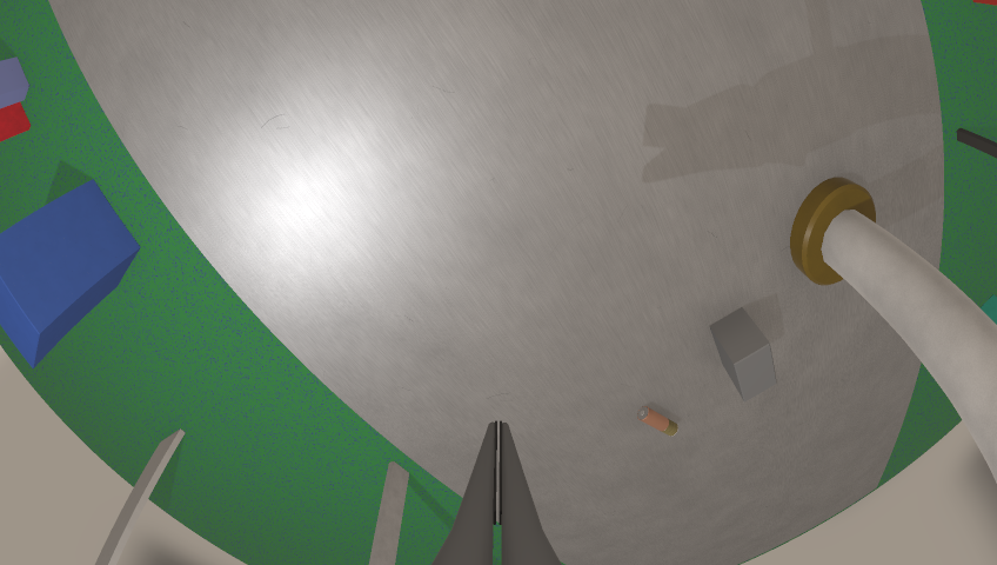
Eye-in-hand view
**Question:** Tell me the sideways distance I'd have to cover to line up with the point at 622,219. Answer in a sentence.
**Answer:** I need to move sideways to line up with the point at 622,219, and the move is 8.1 cm to the right.

**Question:** how far in front of the tool tip is the battery, along the approach
Answer in a sentence.
**Answer:** The along-axis distance from the fingertips to the battery works out to 14.2 cm.

**Question:** State the lateral offset of the battery with respect to the gripper tips. Answer in a sentence.
**Answer:** The side offset from the fingertips to the battery works out to 14.7 cm to the right.

**Question:** Which way in the onboard image, up or down, gets the tool pointing at the point at 622,219? Answer in a sentence.
**Answer:** In image space, the end effector points at the point at 622,219 after moving up.

**Question:** In the approach direction, what's the distance between the fingertips and the point at 294,127? Answer in a sentence.
**Answer:** To be level with the point at 294,127, the gripper must still advance 15.3 cm.

**Question:** how far do I still have to push forward to be even with the block
Answer in a sentence.
**Answer:** Projected onto the approach axis, the distance from the fingertips to the block comes to 11.0 cm.

